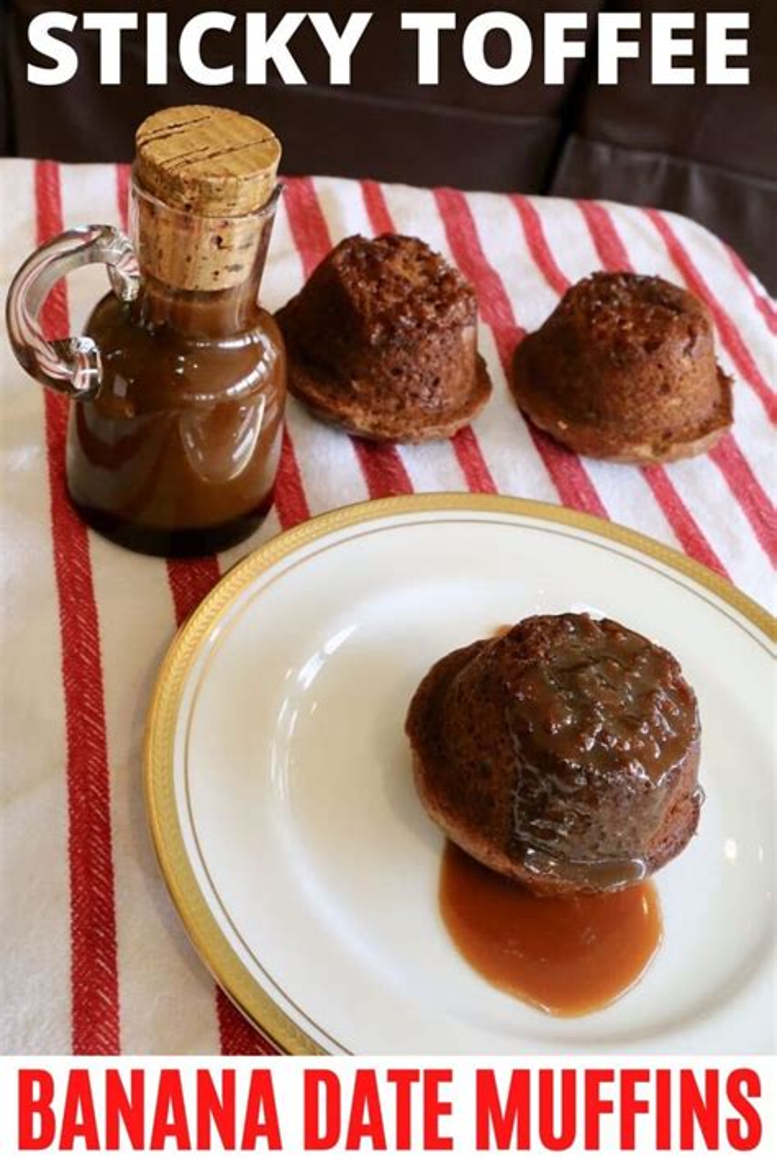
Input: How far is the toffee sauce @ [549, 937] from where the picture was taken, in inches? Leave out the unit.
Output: 18.3
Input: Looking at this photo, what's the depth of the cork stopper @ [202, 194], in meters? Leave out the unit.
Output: 0.449
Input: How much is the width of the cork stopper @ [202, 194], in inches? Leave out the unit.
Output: 1.3
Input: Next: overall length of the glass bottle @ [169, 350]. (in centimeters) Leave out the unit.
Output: 11.8
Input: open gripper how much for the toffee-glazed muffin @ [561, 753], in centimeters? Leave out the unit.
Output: 7.5
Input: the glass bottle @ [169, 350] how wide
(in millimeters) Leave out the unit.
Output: 72
